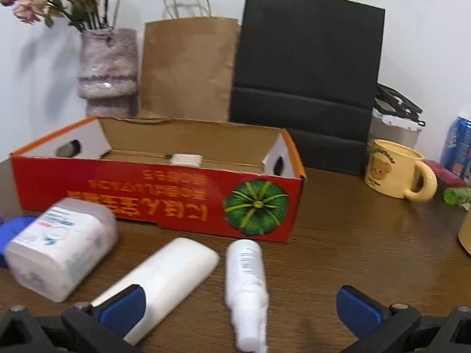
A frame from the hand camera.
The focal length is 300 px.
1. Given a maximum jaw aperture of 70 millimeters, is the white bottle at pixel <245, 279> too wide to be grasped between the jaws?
No
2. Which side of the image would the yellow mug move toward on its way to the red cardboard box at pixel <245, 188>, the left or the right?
left
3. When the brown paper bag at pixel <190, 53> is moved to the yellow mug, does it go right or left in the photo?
right
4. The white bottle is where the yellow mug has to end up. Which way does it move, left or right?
left
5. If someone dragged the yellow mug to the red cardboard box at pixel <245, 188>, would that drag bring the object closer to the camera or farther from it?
closer
